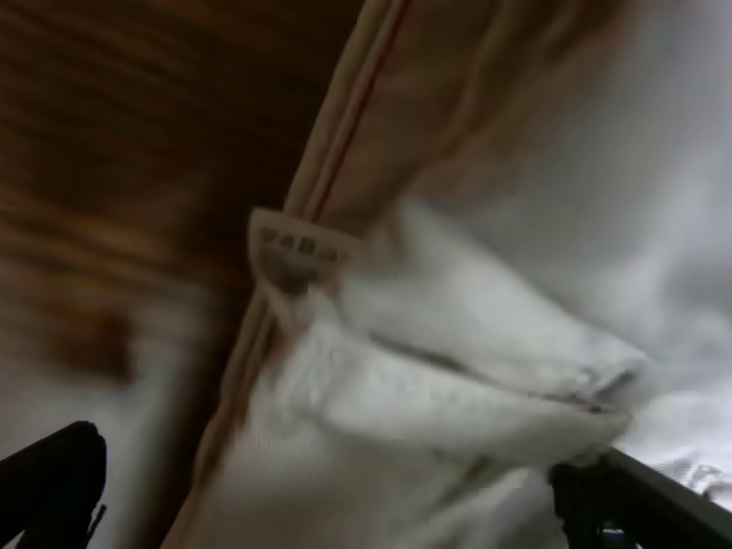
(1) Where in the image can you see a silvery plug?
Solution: The camera can't see the silvery plug from here.
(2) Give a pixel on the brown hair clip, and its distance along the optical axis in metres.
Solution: I don't see the brown hair clip anywhere in the frame.
(3) Are the camera and the point at (447, 127) separated by more than 0.13 m? True or false?
Solution: False.
